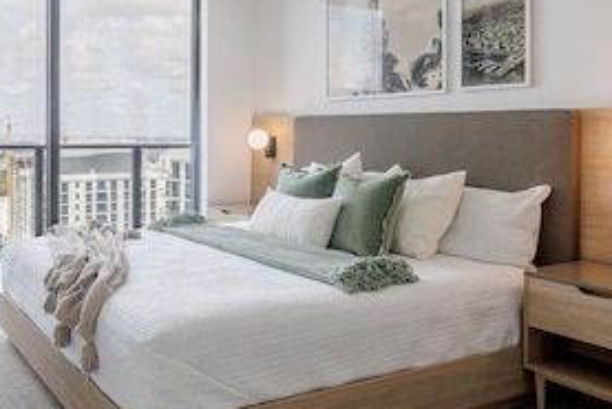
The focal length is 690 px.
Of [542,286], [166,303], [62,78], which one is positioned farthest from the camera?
[62,78]

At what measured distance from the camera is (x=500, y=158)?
376 centimetres

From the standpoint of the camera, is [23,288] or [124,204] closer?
[23,288]

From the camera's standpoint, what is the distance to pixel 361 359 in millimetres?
2745

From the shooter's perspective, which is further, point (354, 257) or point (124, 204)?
point (124, 204)

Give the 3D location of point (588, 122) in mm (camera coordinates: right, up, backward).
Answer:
(1292, 402, -3470)

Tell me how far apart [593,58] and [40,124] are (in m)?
3.59

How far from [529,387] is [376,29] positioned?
2.32m

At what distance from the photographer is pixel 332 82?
4.95m

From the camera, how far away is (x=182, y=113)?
5620mm

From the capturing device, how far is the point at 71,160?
199 inches

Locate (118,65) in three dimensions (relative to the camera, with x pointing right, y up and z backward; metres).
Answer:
(-1.48, 1.09, -5.19)

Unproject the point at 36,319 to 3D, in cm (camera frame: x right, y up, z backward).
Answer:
(-127, -54, -316)

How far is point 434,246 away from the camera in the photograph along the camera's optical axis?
362 centimetres

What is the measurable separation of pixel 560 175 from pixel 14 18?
3681 millimetres

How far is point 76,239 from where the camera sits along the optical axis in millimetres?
3382

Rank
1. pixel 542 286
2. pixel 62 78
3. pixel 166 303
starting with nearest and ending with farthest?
pixel 166 303 → pixel 542 286 → pixel 62 78

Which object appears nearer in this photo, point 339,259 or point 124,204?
point 339,259

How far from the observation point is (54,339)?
2772mm

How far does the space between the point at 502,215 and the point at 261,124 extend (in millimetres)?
2460

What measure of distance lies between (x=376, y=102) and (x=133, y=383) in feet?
9.26

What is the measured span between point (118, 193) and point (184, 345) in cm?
332

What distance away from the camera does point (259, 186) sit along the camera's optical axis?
5.62 m
